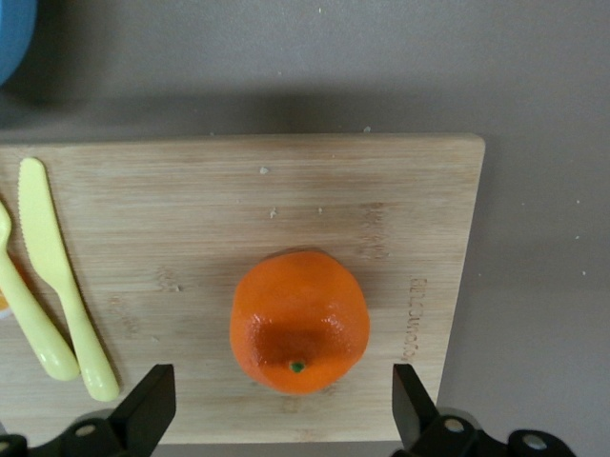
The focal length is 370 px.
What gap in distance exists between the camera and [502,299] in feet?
0.815

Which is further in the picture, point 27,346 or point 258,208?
point 27,346

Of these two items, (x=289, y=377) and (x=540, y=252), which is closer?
(x=289, y=377)

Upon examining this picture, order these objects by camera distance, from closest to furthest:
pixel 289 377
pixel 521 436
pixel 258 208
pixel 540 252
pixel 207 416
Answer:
pixel 521 436, pixel 289 377, pixel 258 208, pixel 540 252, pixel 207 416

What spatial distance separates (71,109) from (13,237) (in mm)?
81

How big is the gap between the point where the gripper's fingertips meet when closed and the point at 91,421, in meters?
0.078

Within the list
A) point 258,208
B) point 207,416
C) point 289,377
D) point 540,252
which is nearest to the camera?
point 289,377

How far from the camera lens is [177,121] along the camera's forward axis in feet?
0.642

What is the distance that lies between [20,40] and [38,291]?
14.6 cm

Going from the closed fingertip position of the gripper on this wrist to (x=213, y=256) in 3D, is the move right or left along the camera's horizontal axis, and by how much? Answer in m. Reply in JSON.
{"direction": "left", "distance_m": 0.045}

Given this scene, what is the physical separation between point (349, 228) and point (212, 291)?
93mm

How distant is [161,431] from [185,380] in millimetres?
130

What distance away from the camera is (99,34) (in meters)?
0.177

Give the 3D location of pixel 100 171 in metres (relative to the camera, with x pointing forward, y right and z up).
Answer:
(0.193, -0.109, 0.032)

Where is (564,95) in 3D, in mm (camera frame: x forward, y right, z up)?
(192, 135, 72)

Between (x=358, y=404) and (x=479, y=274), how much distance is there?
0.128m

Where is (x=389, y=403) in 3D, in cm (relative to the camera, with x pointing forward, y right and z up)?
(27.1, 6.0, -12.6)

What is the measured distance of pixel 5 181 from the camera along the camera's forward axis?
19.3cm

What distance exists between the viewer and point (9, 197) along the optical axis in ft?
0.645

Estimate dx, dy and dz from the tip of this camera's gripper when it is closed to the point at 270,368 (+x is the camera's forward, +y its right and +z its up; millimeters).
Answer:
(12, -8, -3)

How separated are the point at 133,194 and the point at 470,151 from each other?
179 mm

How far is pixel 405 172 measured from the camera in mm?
194

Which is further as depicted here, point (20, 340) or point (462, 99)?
point (20, 340)

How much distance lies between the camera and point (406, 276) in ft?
0.730

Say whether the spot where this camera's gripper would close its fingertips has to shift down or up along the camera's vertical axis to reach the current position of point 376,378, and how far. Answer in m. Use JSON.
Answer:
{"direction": "down", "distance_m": 0.041}

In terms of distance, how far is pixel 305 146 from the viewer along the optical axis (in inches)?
7.40

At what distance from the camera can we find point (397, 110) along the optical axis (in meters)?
0.195
